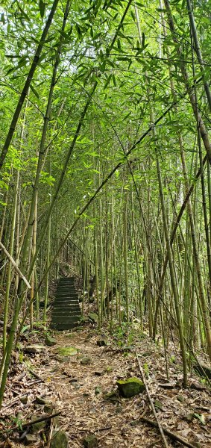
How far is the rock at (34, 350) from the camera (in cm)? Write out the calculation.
Edges: (23, 350), (46, 348)
Physical size ≈ 28.6 cm
Size in pixels = √((46 − 23)² + (350 − 348)²) = 23 px
Focal length ≈ 290 px
Distance from the camera = focal length × physical size ÷ size in pixels = 290 × 28.6 ÷ 23 = 360.6 cm
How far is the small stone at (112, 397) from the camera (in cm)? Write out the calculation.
Edges: (103, 397), (119, 397)
Physical size ≈ 14.3 cm
Size in pixels = 119 − 103 = 16 px
Distance from the camera = focal length × physical size ÷ size in pixels = 290 × 14.3 ÷ 16 = 259.2 cm
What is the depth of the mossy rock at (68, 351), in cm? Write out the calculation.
Edges: (58, 351), (77, 352)
Physical size ≈ 27.7 cm
Size in pixels = √((77 − 58)² + (352 − 351)²) = 19 px
Distance from the camera = focal length × physical size ÷ size in pixels = 290 × 27.7 ÷ 19 = 422.8 cm
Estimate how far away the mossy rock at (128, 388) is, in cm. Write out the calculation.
Edges: (118, 390), (143, 384)
Physical size ≈ 23.4 cm
Size in pixels = √((143 − 118)² + (390 − 384)²) = 26 px
Distance from the camera = focal length × physical size ÷ size in pixels = 290 × 23.4 ÷ 26 = 261.0 cm
